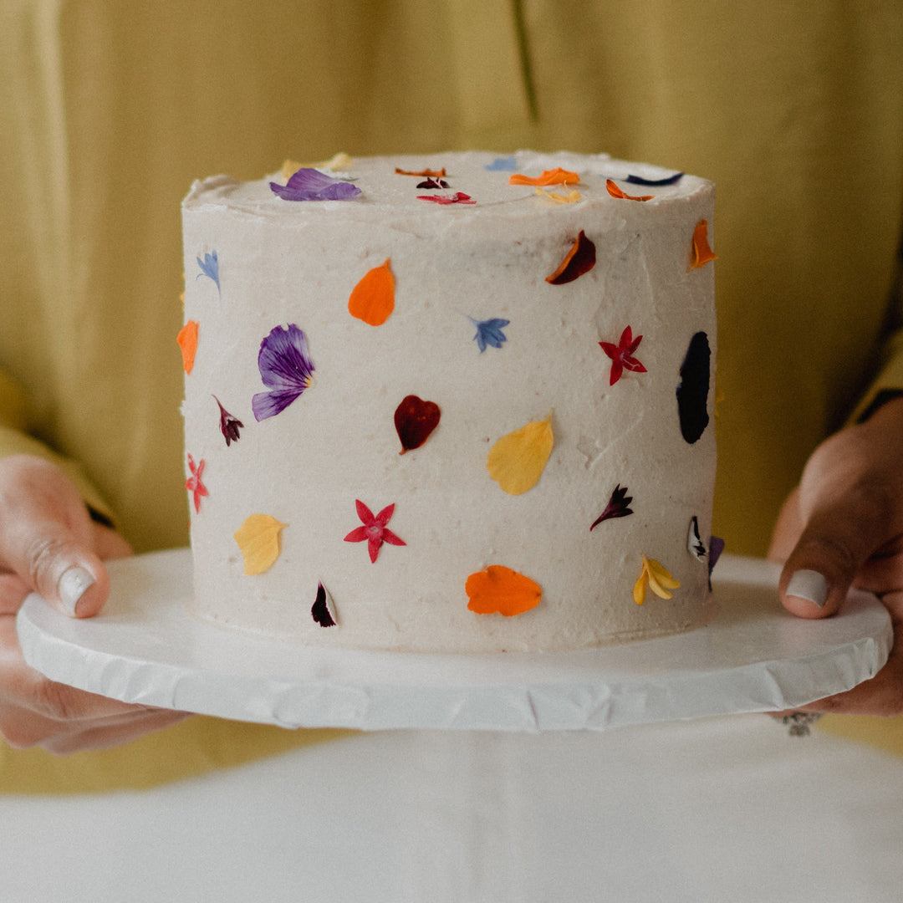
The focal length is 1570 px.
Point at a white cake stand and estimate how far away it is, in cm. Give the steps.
Position in the image: (447, 681)
Edge pixels: (23, 650), (883, 663)
Apparent size = sqrt((883 - 23)^2 + (663 - 650)^2) = 860 px
Actual size ≈ 24.0 cm
Depth = focal length * actual size / apparent size = 1570 * 24.0 / 860 = 43.8 cm
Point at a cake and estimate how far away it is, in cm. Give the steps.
Position in the image: (450, 401)
Edge pixels: (186, 401), (710, 405)
Apparent size = sqrt((710 - 186)^2 + (405 - 401)^2) = 524 px
Actual size ≈ 15.3 cm
Depth = focal length * actual size / apparent size = 1570 * 15.3 / 524 = 45.8 cm
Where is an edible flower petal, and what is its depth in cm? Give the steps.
Position in the image: (282, 370)
Edge pixels: (264, 419), (293, 323)
Apparent size = sqrt((293 - 264)^2 + (419 - 323)^2) = 100 px
Actual size ≈ 2.9 cm
Depth = focal length * actual size / apparent size = 1570 * 2.9 / 100 = 45.5 cm
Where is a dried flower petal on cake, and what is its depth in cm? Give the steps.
Position in the image: (695, 388)
Edge pixels: (690, 443), (699, 332)
Apparent size = sqrt((699 - 690)^2 + (443 - 332)^2) = 111 px
Actual size ≈ 3.4 cm
Depth = focal length * actual size / apparent size = 1570 * 3.4 / 111 = 48.1 cm
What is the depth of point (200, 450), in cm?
49.0
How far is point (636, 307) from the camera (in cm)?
46.1
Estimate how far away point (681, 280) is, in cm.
47.1
